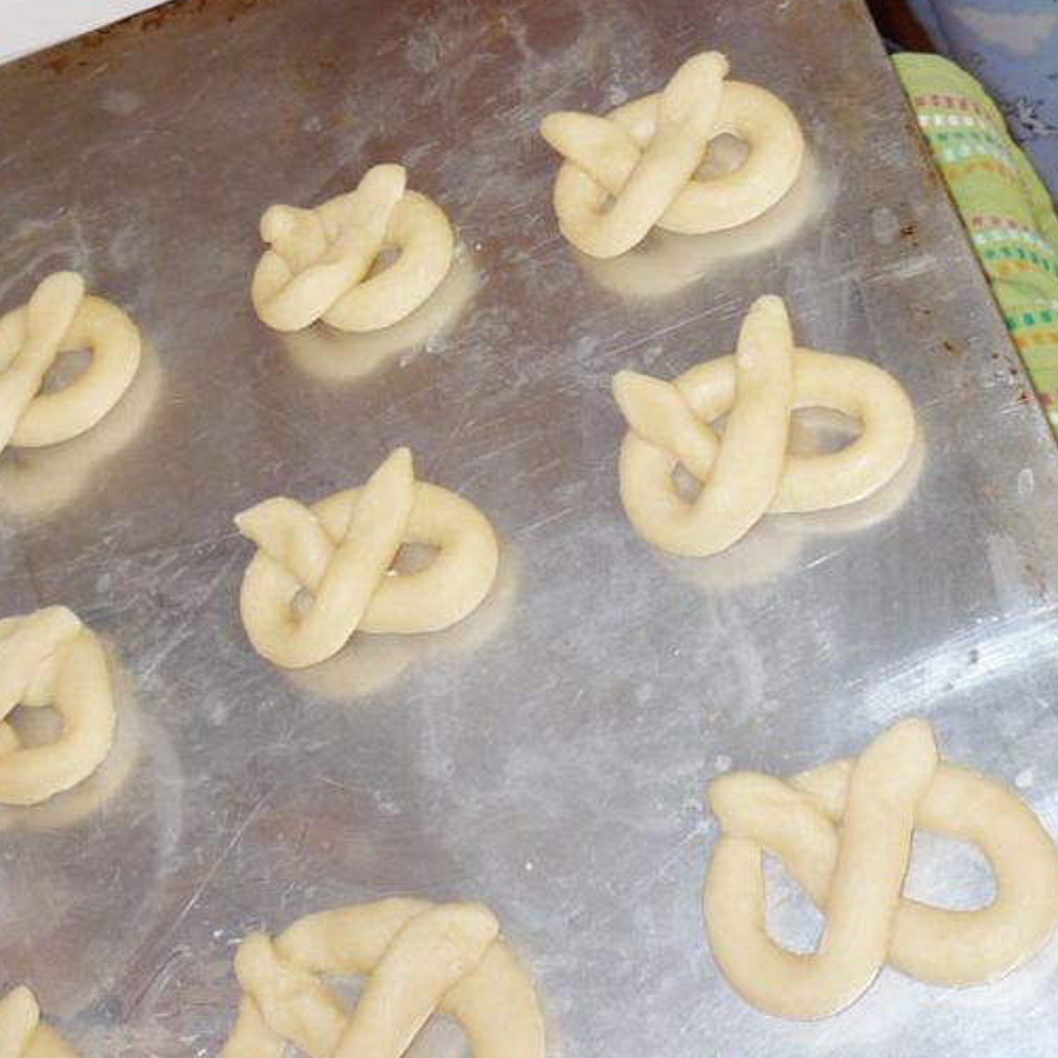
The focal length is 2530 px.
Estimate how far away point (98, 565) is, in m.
0.750
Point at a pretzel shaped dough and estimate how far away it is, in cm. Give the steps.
Position in the image: (867, 875)
Endpoints: (702, 894), (1056, 854)
Apparent size = √((1056 − 702)² + (894 − 854)²) = 356 px
Real size ≈ 9.0 cm
Depth = focal length × real size / apparent size = 2530 × 9.0 / 356 = 64.0 cm
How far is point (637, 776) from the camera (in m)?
0.675
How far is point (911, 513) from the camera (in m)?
0.683
